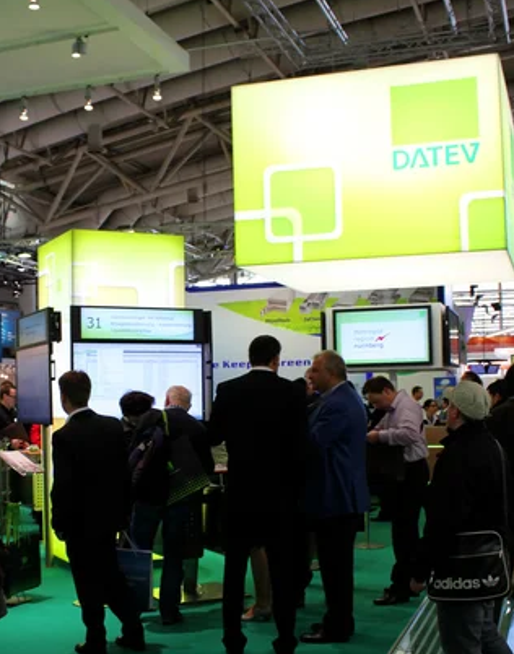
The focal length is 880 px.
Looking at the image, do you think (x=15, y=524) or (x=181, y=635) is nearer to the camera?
(x=181, y=635)

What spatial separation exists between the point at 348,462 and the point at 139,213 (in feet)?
45.8

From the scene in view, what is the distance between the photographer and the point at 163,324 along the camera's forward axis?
6.13m

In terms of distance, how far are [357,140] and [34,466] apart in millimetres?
2788

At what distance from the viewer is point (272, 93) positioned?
5567 millimetres

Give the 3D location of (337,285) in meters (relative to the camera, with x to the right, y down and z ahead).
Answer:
(0.61, -0.31, 6.70)

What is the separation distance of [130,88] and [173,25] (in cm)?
183

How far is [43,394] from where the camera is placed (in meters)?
5.81

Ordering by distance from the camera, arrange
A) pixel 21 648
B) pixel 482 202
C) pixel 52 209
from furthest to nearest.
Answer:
pixel 52 209 > pixel 482 202 > pixel 21 648

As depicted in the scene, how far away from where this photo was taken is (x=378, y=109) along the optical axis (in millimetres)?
5390

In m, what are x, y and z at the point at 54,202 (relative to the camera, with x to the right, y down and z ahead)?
(-3.74, -2.29, 16.18)

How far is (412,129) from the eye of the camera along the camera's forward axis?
5.31 m

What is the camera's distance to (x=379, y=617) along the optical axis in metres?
4.99

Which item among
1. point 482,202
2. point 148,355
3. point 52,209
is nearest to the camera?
point 482,202

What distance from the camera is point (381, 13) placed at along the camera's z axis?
10.5 meters

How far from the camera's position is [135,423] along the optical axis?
4906 millimetres

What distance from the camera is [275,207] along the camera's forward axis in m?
5.49

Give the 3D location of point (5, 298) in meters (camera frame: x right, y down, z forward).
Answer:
(-6.73, -0.76, 23.29)

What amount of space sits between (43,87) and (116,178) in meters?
10.3

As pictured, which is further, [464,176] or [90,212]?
[90,212]

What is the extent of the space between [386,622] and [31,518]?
4.06m

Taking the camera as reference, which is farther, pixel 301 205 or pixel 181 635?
pixel 301 205

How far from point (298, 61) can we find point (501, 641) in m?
8.46
